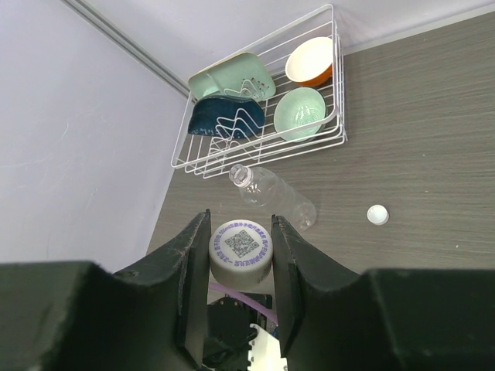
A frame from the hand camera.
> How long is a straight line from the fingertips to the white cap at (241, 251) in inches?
0.8 inches.
